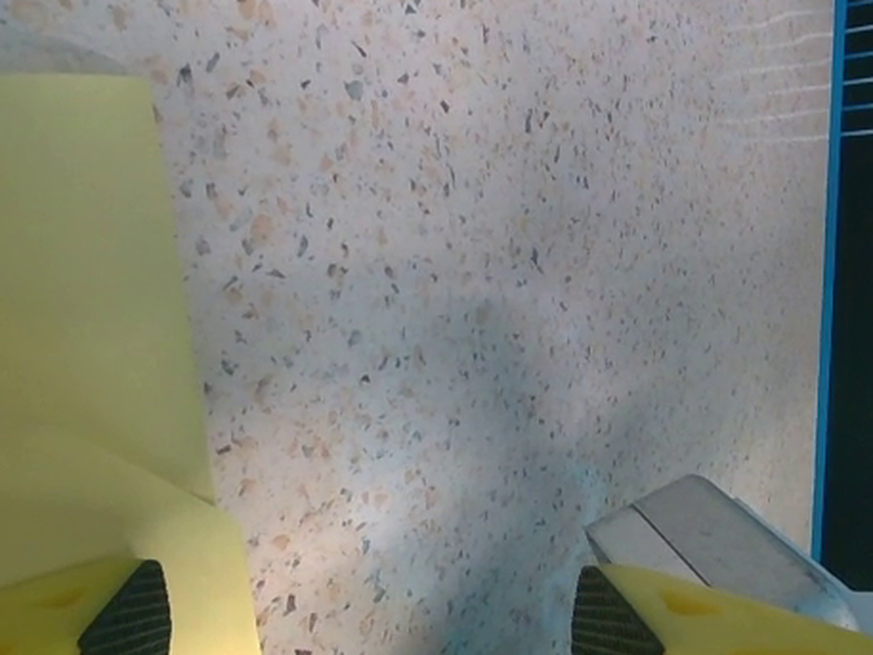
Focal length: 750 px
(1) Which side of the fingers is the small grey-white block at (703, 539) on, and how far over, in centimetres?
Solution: 5.3 centimetres to the right
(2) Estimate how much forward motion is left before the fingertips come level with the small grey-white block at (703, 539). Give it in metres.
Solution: 0.022 metres
